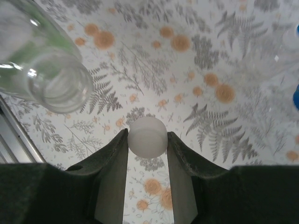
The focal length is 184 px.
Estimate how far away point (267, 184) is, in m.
0.03
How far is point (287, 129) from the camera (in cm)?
36.5
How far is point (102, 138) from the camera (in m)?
0.38
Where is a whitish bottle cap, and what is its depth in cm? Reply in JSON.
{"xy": [148, 136], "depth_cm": 14.2}
